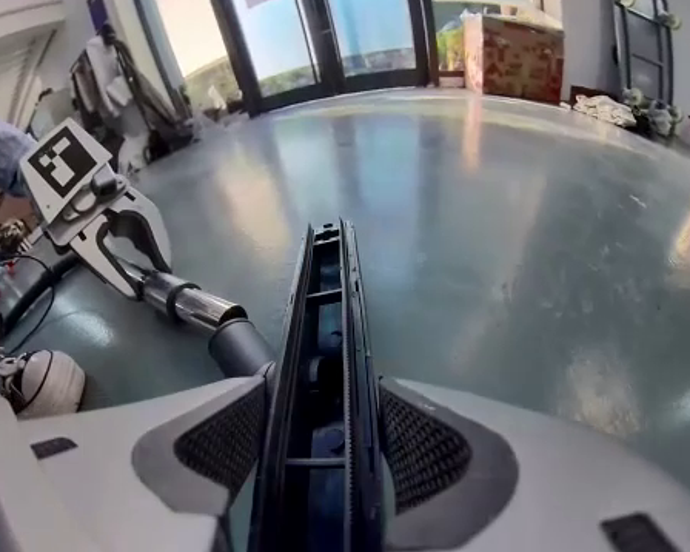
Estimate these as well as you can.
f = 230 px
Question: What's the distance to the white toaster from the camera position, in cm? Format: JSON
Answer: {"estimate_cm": null}

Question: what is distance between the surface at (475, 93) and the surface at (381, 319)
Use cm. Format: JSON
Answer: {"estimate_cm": 181.1}

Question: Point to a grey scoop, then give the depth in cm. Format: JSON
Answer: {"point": null, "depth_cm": null}

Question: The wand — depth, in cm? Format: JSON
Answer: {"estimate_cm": 17.9}

